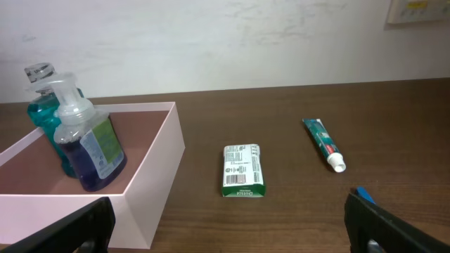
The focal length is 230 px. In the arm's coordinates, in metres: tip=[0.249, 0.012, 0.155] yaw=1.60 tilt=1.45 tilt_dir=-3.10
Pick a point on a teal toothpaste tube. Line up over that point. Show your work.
Teal toothpaste tube: at (313, 123)
Where the gripper would land: below the image
Offset right in the image ≈ 0.152 m
Offset up in the image ≈ 0.299 m
Image right, in the arm's axes = (cos(yaw), sin(yaw)) = (cos(1.60), sin(1.60)) = (-0.029, 1.000)
Image up, in the arm's axes = (-sin(yaw), cos(yaw)) = (-1.000, -0.029)
Move = offset right · image right + offset up · image up = 0.152 · (-0.029, 1.000) + 0.299 · (-1.000, -0.029) = (-0.303, 0.143) m
New position = tip + move = (0.249, 0.012) + (-0.303, 0.143) = (-0.054, 0.155) m
Length of the move = √((-0.303)² + 0.143²) = 0.335 m
Lined up before moving (within 0.02 m)? 0.335 ≥ 0.02, so no
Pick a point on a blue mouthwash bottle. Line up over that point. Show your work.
Blue mouthwash bottle: at (43, 106)
Where the gripper would land: below the image
Offset right in the image ≈ -0.250 m
Offset up in the image ≈ 0.209 m
Image right, in the arm's axes = (cos(yaw), sin(yaw)) = (cos(1.60), sin(1.60)) = (-0.029, 1.000)
Image up, in the arm's axes = (-sin(yaw), cos(yaw)) = (-1.000, -0.029)
Move = offset right · image right + offset up · image up = -0.250 · (-0.029, 1.000) + 0.209 · (-1.000, -0.029) = (-0.202, -0.256) m
New position = tip + move = (0.249, 0.012) + (-0.202, -0.256) = (0.047, -0.244) m
Length of the move = √((-0.202)² + (-0.256)²) = 0.326 m
Lined up before moving (within 0.02 m)? 0.326 ≥ 0.02, so no
